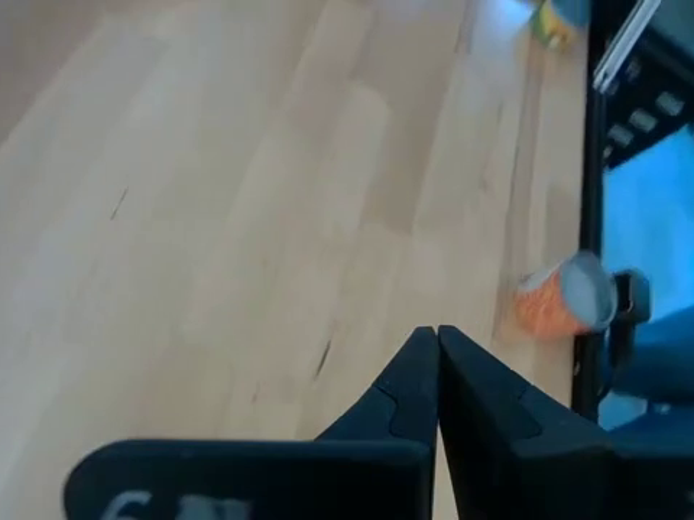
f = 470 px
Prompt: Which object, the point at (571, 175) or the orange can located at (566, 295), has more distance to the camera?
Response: Farther: the point at (571, 175)

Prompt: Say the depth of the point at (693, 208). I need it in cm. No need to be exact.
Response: About 212cm from the camera.

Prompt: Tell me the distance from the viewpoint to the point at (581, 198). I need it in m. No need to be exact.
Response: Roughly 0.51m.

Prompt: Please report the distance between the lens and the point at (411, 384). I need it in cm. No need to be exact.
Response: Maybe 7cm.

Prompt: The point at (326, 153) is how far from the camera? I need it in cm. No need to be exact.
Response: I'd say 40cm.

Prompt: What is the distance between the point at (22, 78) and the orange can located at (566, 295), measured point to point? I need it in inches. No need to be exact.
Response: Approximately 17in.

